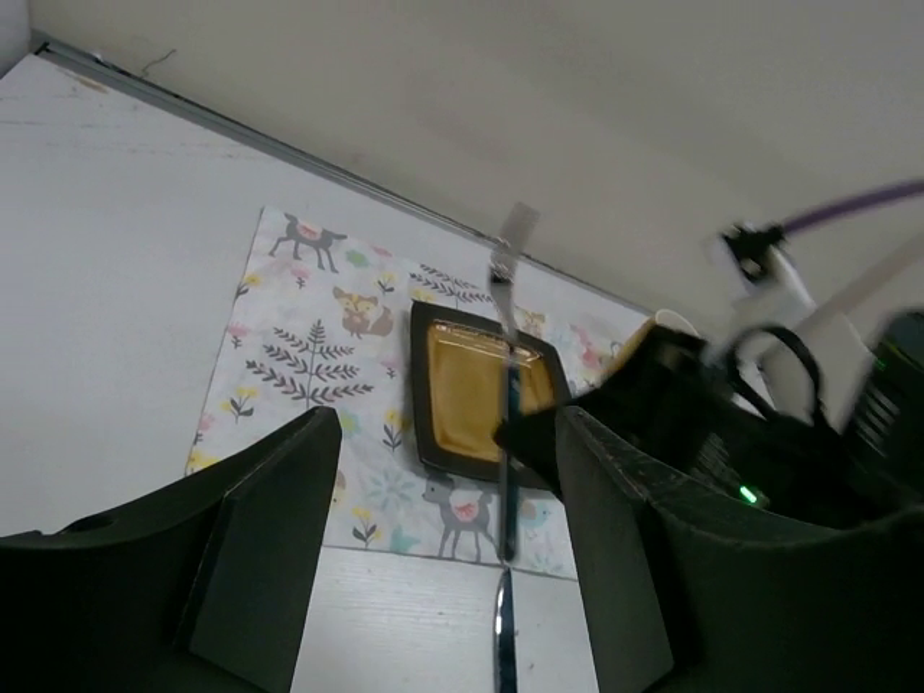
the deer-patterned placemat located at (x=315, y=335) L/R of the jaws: left
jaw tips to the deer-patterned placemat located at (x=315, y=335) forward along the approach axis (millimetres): 268
